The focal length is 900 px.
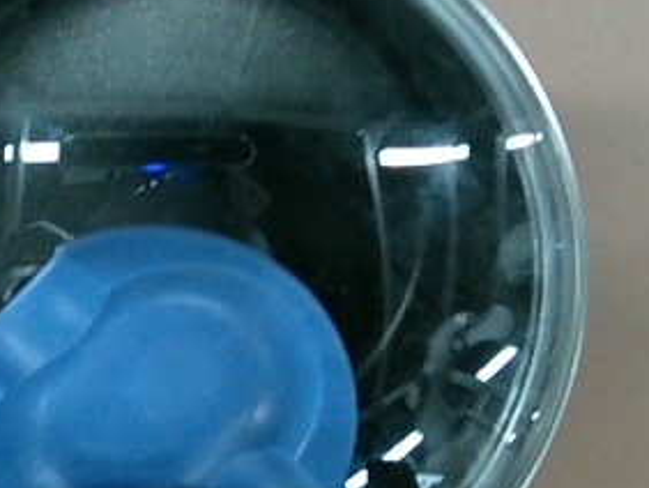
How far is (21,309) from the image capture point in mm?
125

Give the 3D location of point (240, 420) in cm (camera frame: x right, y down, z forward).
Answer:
(-1.2, 2.5, 13.1)

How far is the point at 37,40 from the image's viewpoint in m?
0.168

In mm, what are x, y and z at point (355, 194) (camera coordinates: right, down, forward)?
(6, -11, 186)

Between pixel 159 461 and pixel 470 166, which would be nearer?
pixel 159 461

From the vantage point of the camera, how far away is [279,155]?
0.602 feet

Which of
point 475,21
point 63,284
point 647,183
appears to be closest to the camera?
point 63,284

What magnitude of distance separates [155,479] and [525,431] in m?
0.084

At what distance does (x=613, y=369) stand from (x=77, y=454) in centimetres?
21.0

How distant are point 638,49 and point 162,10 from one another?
0.522 feet

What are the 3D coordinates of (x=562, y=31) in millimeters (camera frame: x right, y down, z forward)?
(69, -63, 264)

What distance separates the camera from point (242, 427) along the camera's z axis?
13.1 cm

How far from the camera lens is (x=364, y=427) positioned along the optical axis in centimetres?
18.8

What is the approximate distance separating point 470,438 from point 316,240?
0.162 feet

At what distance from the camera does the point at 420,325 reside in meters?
0.188

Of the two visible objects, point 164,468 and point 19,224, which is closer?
point 164,468

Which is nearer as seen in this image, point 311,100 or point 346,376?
point 346,376

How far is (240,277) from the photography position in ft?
0.426

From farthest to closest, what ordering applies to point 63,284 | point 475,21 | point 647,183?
point 647,183
point 475,21
point 63,284

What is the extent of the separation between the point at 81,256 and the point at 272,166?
0.065 metres

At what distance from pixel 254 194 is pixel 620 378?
163 mm

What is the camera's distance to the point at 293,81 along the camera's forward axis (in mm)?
179

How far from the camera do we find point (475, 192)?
0.592 feet
